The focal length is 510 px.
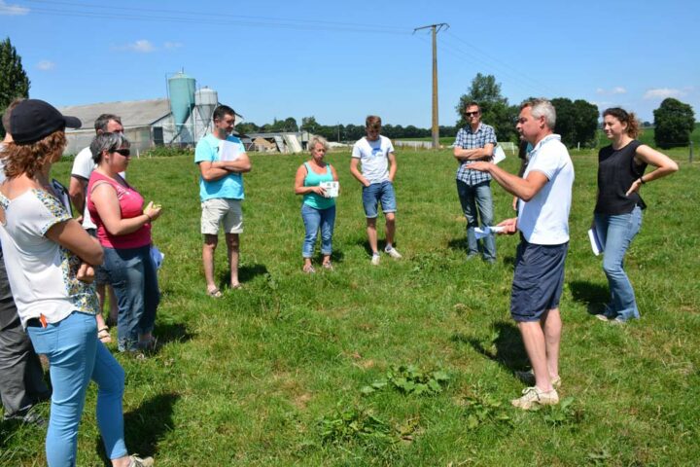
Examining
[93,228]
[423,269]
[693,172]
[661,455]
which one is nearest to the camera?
[661,455]

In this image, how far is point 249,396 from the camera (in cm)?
420

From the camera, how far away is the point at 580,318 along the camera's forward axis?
564cm

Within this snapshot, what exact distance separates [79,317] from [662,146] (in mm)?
83292

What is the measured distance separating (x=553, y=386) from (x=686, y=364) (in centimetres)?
135

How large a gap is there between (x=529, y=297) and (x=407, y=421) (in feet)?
4.36

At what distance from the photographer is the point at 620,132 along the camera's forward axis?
5.46 meters

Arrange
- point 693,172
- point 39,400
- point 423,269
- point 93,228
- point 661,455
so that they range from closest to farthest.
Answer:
point 661,455
point 39,400
point 93,228
point 423,269
point 693,172

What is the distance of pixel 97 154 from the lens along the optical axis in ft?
12.8

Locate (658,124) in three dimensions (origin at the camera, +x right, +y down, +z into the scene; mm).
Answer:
(46491, -16473, 77250)

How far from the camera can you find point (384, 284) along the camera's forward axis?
22.4 feet

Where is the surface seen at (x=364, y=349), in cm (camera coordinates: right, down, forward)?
(14, 113, 500)

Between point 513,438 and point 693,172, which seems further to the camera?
point 693,172

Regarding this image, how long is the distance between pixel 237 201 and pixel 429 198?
731cm

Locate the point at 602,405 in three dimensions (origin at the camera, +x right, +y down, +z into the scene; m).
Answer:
(1.94, 1.32, 3.94)

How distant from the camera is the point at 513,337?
525 centimetres

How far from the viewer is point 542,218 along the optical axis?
388 centimetres

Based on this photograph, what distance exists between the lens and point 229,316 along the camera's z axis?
575 centimetres

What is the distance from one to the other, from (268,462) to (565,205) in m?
2.84

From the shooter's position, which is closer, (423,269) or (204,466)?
(204,466)

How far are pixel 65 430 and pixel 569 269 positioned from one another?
6562 mm

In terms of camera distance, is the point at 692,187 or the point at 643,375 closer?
the point at 643,375

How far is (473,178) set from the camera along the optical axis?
752 centimetres
